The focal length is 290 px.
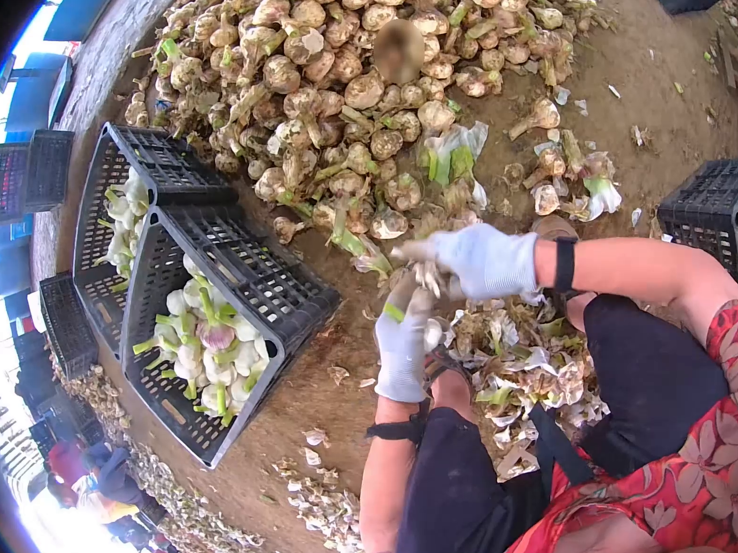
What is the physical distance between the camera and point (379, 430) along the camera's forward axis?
0.308 m

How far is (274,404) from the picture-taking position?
0.636 m

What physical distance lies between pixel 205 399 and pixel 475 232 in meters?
0.592

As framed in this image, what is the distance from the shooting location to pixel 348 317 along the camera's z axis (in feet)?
1.783

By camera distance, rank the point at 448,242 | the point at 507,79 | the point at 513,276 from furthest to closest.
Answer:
the point at 507,79 > the point at 448,242 > the point at 513,276

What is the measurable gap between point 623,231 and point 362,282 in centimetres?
52.0

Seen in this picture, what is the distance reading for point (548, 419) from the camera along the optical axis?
0.336 meters

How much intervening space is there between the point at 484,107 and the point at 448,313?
37.4 cm

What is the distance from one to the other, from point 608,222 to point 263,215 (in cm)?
67.2

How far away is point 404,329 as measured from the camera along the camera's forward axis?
323mm

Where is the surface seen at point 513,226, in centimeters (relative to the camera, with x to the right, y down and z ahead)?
(24.3, -8.5, 44.7)

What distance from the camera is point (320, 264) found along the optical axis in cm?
54.1

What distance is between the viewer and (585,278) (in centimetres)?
24.1

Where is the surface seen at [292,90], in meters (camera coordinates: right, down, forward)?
(-0.107, -0.242, 0.316)

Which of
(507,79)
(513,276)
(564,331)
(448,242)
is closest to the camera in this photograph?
(513,276)

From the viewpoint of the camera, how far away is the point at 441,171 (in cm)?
44.0

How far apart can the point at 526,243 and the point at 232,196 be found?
525mm

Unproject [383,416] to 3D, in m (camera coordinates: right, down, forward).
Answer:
(0.013, 0.165, 0.316)

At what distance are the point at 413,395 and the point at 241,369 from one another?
366 millimetres

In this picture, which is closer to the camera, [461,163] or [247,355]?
[461,163]

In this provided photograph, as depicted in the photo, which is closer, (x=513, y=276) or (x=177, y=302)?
(x=513, y=276)

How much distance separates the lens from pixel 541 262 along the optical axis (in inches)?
10.20
